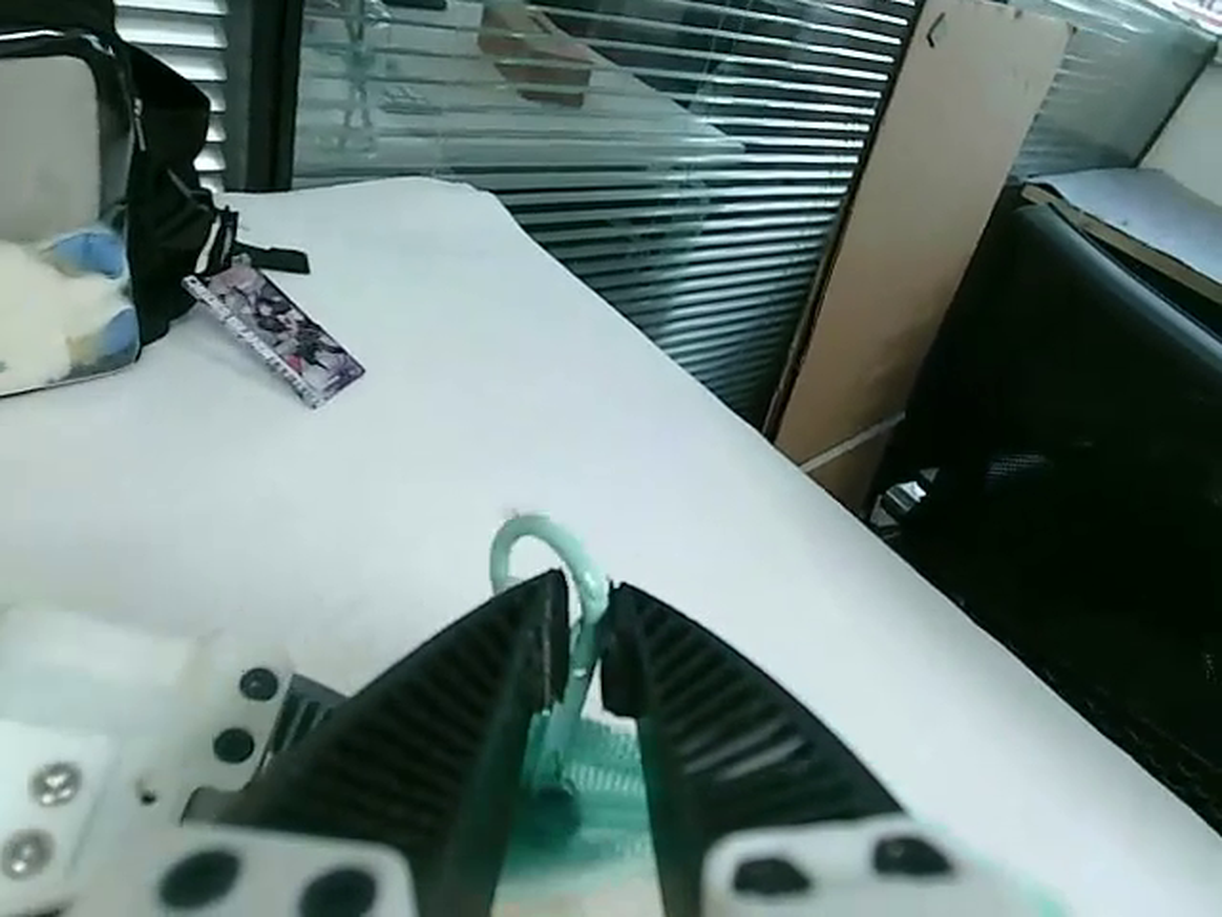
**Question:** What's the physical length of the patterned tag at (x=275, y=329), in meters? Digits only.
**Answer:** 0.103

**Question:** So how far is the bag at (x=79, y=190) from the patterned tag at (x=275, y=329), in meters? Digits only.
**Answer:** 0.130

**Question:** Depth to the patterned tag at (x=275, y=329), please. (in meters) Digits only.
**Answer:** 0.528

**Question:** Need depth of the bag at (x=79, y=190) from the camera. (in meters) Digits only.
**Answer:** 0.421

